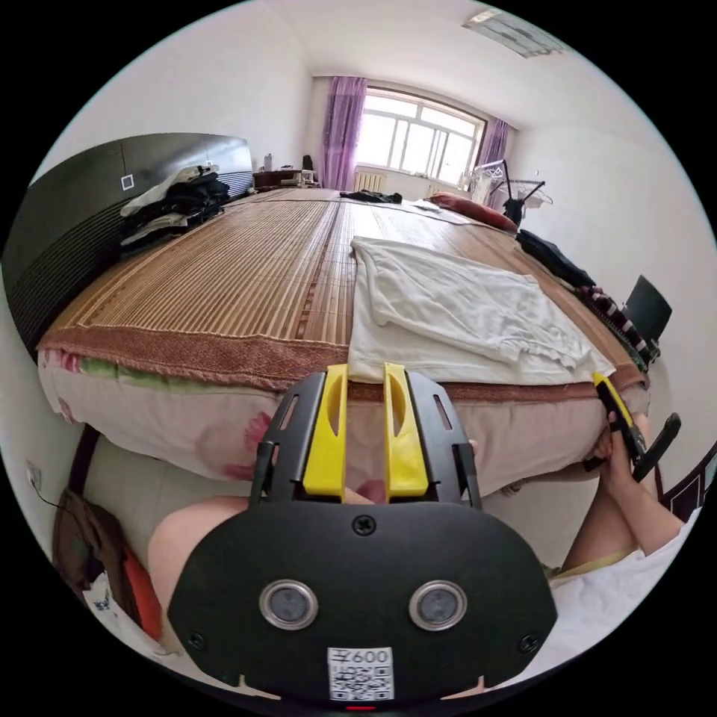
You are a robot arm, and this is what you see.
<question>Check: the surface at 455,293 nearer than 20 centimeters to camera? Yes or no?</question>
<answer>no</answer>
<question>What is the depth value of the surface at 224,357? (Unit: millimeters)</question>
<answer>242</answer>
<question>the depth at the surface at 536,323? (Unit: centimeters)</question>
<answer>42.0</answer>
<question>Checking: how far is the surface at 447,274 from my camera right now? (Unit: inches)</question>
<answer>18.9</answer>
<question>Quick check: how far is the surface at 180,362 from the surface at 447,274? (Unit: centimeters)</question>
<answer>57.4</answer>
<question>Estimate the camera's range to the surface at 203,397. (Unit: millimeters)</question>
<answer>219</answer>
